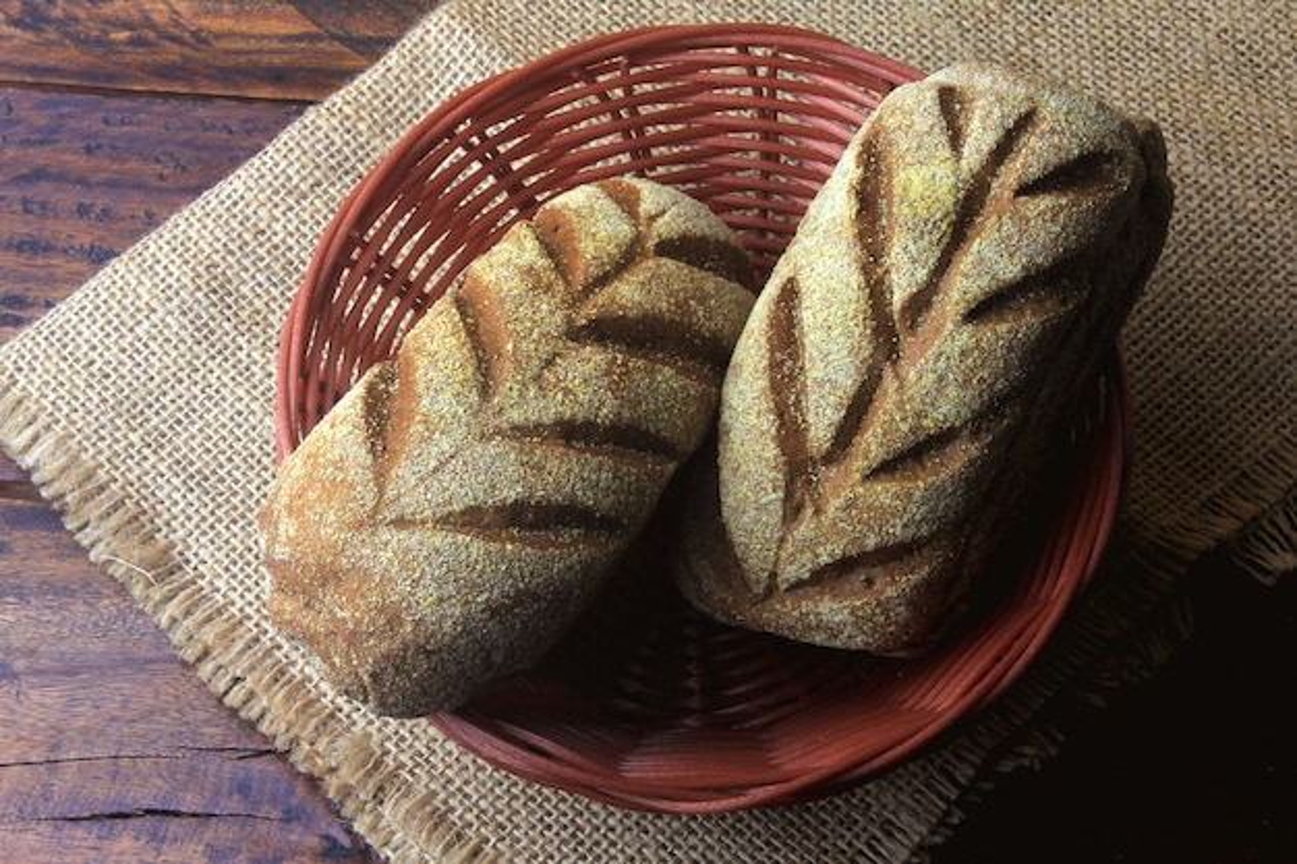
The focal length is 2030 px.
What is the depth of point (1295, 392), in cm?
64.6
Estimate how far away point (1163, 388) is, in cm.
65.1
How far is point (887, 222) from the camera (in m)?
0.554
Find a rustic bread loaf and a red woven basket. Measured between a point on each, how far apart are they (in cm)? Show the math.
Rustic bread loaf: pixel (920, 355), depth ≈ 54.4 cm
Red woven basket: pixel (639, 635), depth ≈ 62.7 cm
Offset across the image ≈ 11.3 cm
Depth offset = 62.7 − 54.4 = 8.3 cm
Straight-line distance = √(offset across the image² + depth offset²) = √(11.3² + 8.3²) = 14.0 cm
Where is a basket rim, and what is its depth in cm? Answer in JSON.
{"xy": [562, 73], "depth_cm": 61.6}
